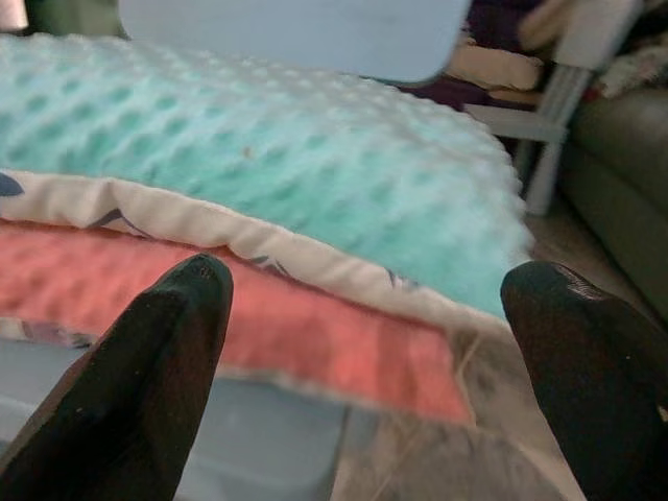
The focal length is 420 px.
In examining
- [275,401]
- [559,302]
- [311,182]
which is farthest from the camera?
[275,401]

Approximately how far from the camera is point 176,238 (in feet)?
0.722

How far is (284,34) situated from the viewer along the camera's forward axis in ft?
1.381

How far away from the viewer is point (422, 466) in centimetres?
60.7

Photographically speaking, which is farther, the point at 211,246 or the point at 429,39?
the point at 429,39

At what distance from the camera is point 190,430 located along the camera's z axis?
0.256 ft

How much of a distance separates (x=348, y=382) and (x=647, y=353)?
0.162 m

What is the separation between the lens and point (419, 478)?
58.9cm

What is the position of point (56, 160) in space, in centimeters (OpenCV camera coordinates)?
(-13.7, -4.3, 20.8)

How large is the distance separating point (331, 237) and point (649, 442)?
0.465ft

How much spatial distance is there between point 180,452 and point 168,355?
0.020 meters

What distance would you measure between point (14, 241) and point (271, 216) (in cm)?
15.6

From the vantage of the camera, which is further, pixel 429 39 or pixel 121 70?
pixel 429 39

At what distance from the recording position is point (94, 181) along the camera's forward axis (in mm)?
212

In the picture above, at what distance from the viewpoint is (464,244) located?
185 millimetres

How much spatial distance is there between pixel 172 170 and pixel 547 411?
177mm

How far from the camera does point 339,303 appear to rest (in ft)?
0.683

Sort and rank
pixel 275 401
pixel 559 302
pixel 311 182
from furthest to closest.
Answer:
pixel 275 401 > pixel 311 182 > pixel 559 302

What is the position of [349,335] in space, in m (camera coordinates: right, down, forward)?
(0.007, 0.043, 0.208)

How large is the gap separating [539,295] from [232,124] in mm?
157

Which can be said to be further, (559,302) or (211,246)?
(211,246)

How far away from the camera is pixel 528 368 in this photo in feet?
0.313

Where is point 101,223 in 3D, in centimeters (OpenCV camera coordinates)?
(-12.7, -1.3, 22.9)
